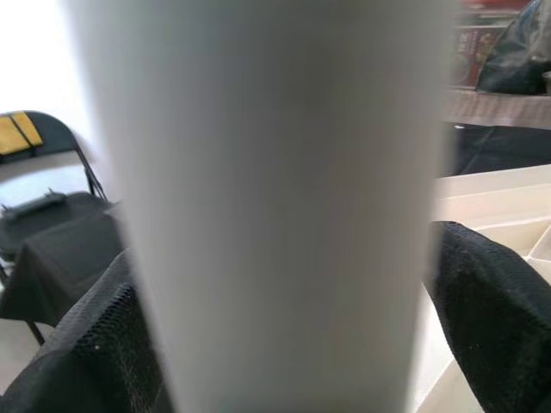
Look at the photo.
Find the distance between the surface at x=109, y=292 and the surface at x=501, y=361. 7.5cm
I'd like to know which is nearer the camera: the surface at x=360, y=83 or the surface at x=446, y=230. the surface at x=360, y=83
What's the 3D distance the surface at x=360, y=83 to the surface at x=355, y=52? 0.5cm
